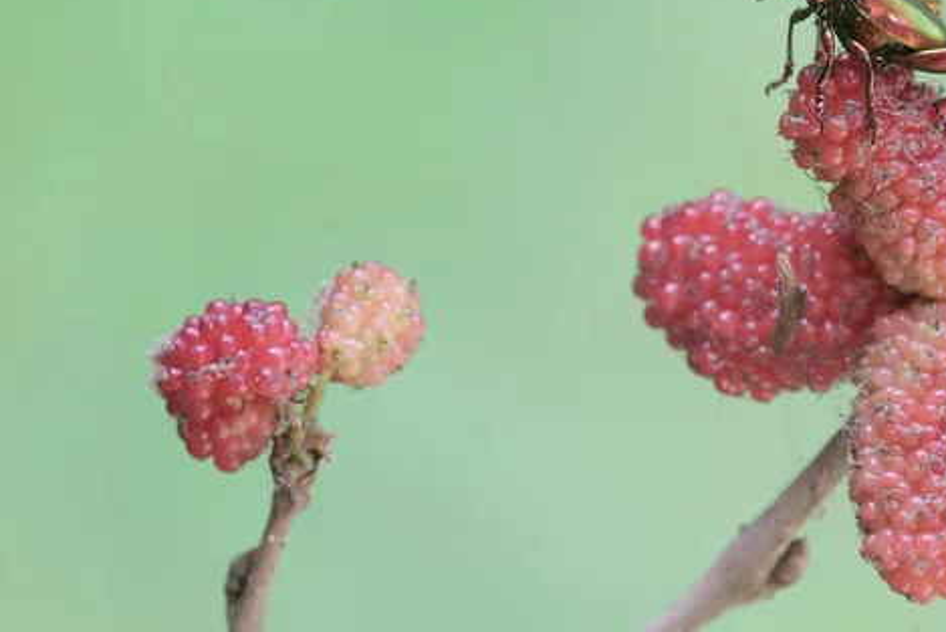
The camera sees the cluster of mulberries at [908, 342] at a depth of 16.5 cm.
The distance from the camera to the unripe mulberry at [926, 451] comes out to 15.8 cm.
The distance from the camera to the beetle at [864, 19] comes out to 16.4 cm.
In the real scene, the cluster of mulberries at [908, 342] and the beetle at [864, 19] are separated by 2.4 cm, point to point.
